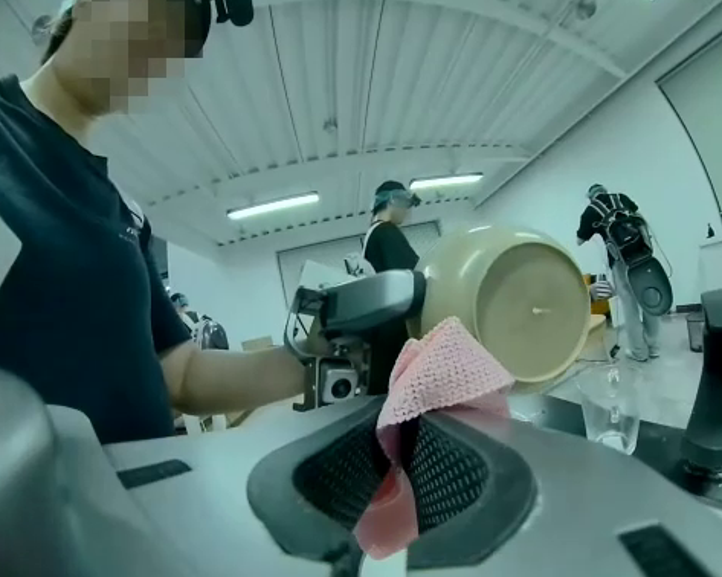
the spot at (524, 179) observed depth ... 310 centimeters
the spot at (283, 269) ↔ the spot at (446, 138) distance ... 350 centimeters
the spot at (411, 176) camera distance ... 332 centimeters
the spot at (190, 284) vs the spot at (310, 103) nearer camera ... The spot at (310, 103)
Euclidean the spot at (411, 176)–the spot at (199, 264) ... 381 centimeters
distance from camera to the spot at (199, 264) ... 360 centimeters
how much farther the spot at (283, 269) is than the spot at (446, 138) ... 182 centimeters
